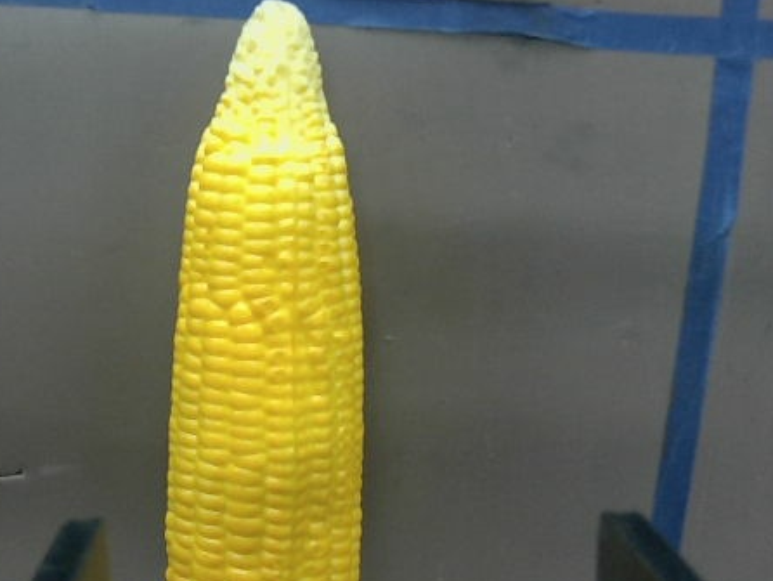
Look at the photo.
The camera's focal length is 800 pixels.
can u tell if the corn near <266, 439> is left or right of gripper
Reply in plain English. To center on the corn near <266, 439>, the arm must translate left.
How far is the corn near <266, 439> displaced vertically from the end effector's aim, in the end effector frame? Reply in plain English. According to the wrist camera, the corn near <266, 439> sits relative to the claw's center line at 10 mm up.
